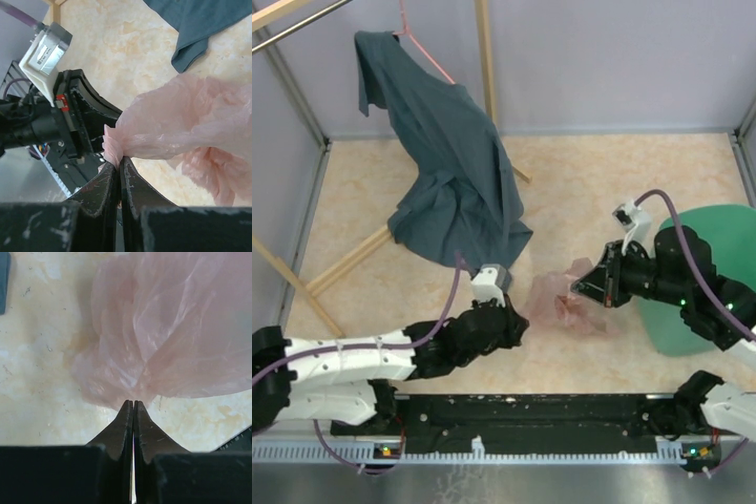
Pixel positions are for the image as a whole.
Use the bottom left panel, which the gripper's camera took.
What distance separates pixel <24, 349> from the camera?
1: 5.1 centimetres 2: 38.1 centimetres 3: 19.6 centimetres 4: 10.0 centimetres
3
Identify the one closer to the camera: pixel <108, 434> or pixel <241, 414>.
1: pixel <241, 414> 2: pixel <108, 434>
2
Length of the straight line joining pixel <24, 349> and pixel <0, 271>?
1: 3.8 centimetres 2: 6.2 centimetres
2
